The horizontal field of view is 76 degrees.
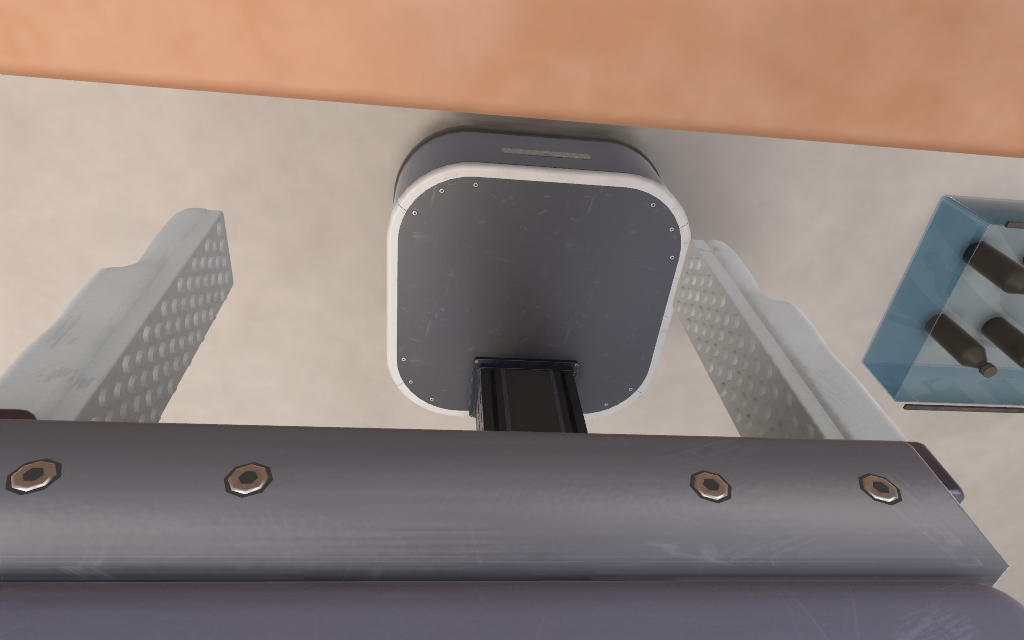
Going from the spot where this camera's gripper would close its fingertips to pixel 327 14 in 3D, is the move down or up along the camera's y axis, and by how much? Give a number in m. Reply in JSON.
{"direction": "up", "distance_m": 0.115}

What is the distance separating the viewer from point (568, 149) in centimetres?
105.0

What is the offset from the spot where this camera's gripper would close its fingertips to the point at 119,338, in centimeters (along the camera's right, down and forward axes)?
(-5.2, 1.8, -5.6)

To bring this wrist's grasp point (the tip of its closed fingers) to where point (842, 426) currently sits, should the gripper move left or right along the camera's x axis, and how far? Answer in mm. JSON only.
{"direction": "right", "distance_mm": 65}

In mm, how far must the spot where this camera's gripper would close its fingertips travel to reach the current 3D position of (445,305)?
907

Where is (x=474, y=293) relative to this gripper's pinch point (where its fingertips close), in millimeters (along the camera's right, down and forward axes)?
(-48, -28, 894)

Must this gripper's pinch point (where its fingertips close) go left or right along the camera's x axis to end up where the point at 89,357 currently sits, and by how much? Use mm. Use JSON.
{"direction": "left", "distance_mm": 53}

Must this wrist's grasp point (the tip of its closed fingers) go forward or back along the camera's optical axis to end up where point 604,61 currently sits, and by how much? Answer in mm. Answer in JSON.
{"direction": "forward", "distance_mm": 134}

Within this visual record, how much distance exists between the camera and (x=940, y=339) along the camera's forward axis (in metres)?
1.43

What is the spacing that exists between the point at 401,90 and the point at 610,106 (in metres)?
0.10

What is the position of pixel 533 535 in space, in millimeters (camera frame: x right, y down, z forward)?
(2, 22, 66)

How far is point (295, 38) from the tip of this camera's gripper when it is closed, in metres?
0.18

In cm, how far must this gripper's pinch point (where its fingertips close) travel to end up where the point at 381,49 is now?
16.8

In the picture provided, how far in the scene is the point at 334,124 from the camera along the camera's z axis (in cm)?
114.0

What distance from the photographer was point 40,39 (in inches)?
10.83

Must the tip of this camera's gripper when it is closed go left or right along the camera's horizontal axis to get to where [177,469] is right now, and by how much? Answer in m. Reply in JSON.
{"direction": "left", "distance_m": 0.023}

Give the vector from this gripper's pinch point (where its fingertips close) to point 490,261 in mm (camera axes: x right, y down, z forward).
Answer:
(-22, -77, 864)

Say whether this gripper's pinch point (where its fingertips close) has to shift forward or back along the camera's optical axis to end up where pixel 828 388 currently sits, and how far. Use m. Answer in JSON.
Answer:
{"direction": "back", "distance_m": 0.049}

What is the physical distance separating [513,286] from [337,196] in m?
0.40

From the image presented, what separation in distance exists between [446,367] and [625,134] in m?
0.53
